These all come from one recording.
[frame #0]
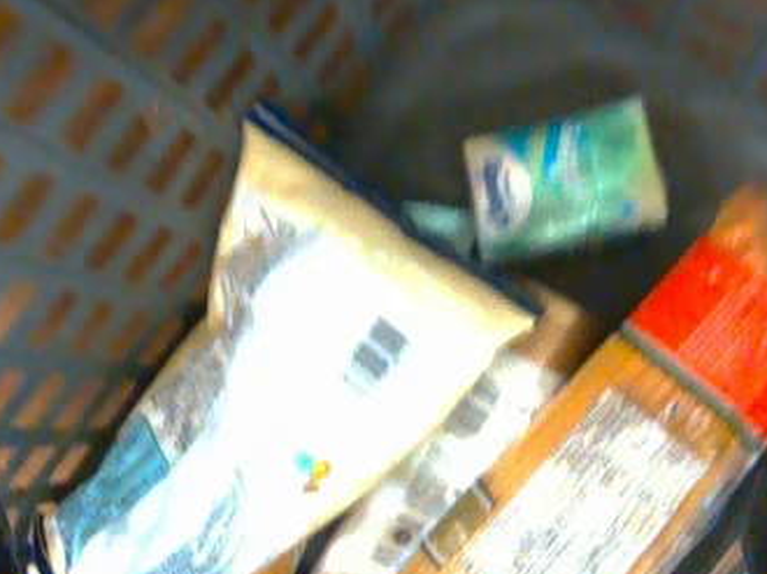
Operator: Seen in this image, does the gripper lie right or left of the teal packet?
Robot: Left
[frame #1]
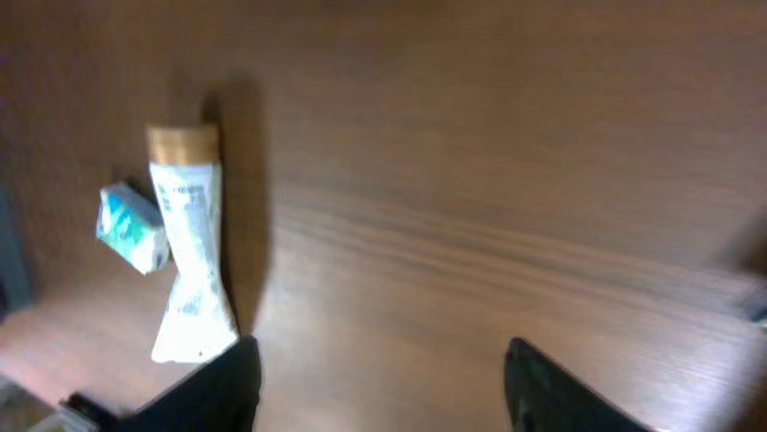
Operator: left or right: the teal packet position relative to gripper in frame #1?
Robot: Left
